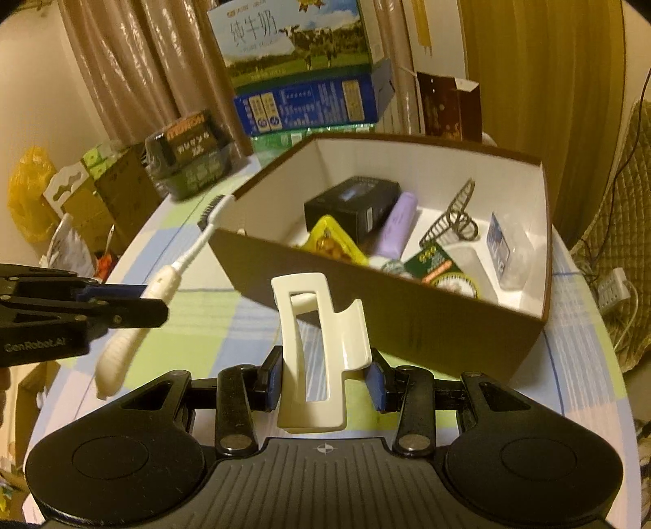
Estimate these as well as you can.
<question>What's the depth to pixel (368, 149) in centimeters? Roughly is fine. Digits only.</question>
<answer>41</answer>
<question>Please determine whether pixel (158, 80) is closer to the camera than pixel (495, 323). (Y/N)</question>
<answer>N</answer>
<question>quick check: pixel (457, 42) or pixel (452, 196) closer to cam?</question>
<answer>pixel (452, 196)</answer>
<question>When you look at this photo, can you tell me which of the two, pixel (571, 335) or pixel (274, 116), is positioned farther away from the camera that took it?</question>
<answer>pixel (274, 116)</answer>
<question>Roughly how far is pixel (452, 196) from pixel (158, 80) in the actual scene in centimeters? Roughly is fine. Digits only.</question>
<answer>166</answer>
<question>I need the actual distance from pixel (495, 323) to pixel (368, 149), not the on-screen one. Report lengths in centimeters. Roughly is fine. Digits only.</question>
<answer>33</answer>
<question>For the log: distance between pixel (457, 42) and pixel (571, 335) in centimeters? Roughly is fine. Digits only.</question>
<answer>61</answer>
